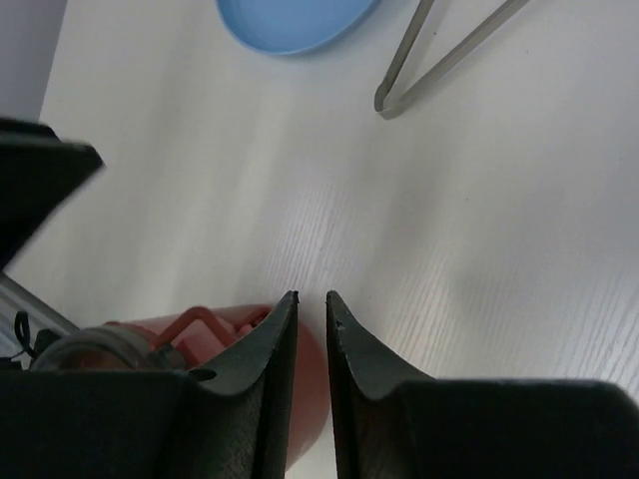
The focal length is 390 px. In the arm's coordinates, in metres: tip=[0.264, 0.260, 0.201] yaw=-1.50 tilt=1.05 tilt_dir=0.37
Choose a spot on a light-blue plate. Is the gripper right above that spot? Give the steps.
Light-blue plate: pixel (274, 27)
Where the gripper would land: (415, 289)
Gap right in the image ~ -0.129 m
Gap up in the image ~ 0.256 m
Image right, in the arm's axes = (cos(yaw), sin(yaw)) = (cos(-1.50), sin(-1.50)) = (0.071, -0.997)
Image up, in the arm's axes = (-sin(yaw), cos(yaw)) = (0.997, 0.071)
Move = gap right * image right + gap up * image up = -0.129 * (0.071, -0.997) + 0.256 * (0.997, 0.071) = (0.246, 0.147) m
Target = tip + move = (0.264, 0.260) + (0.246, 0.147) = (0.510, 0.407) m
Distance to move = sqrt(0.246**2 + 0.147**2) = 0.287 m
Lined up (within 0.02 m)? 0.287 >= 0.02, so no
